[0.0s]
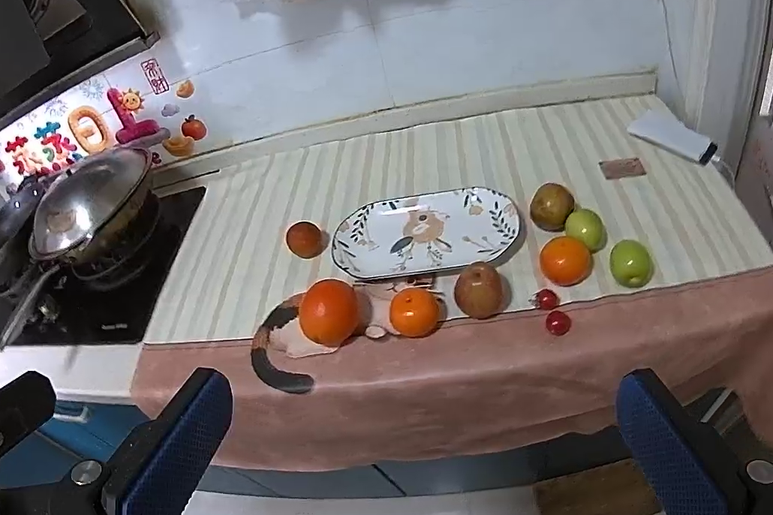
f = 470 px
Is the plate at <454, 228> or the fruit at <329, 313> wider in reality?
the plate
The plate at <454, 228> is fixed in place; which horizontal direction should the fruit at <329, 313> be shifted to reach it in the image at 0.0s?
right
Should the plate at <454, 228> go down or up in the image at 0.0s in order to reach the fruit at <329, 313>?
down
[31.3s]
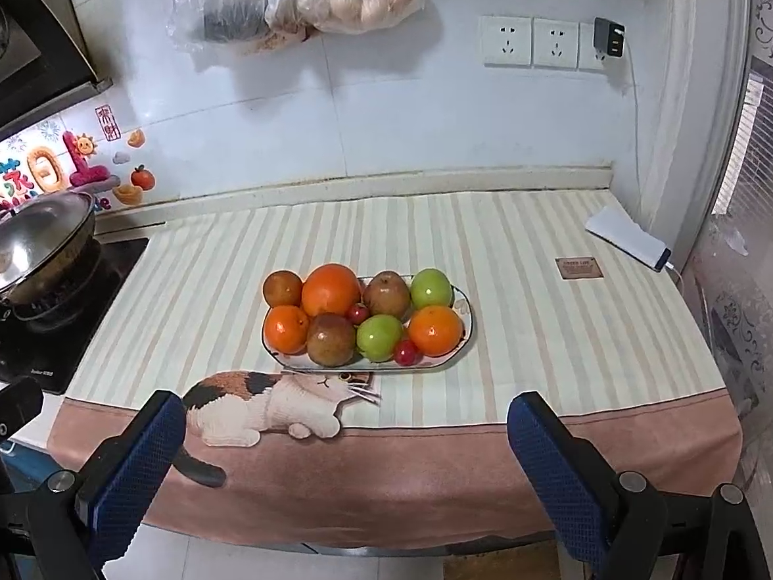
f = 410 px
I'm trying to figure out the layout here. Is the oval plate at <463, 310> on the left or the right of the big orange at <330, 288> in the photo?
right
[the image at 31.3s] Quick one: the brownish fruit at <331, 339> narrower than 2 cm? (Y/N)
N
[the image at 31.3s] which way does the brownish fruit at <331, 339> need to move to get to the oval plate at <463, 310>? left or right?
right
